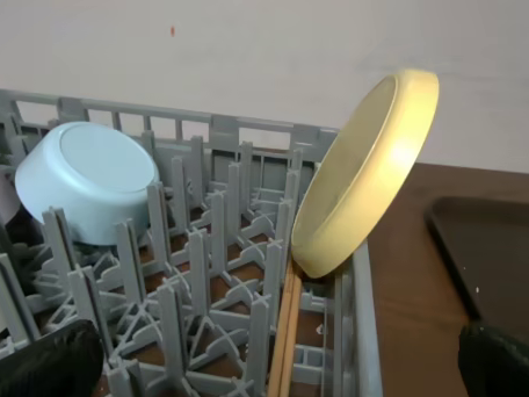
From the wrist camera, does the dish rack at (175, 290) show up left or right of the gripper?
A) right B) left
B)
From the wrist camera, does the yellow plate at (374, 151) show up left or right of the gripper?
A) right B) left
A)
From the wrist camera, does the light blue bowl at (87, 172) show up left or right of the gripper?
A) left B) right
A)
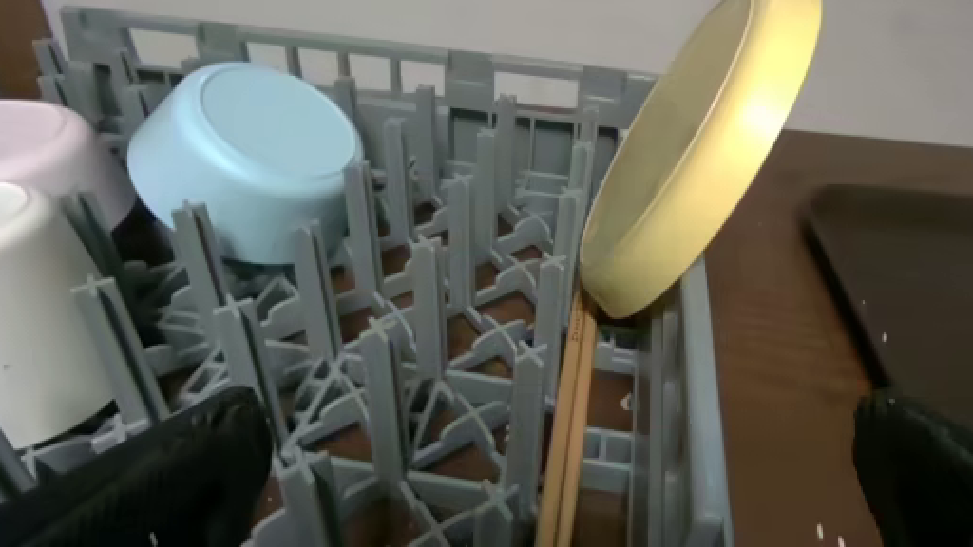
From the wrist camera, does the dish rack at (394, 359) show up left or right of the gripper?
A) right B) left
B)
From the wrist camera, does the light blue bowl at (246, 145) show up left or right of the gripper?
A) right B) left
B)
From the wrist camera, does the yellow plate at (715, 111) show up left or right of the gripper?
A) right B) left
A)
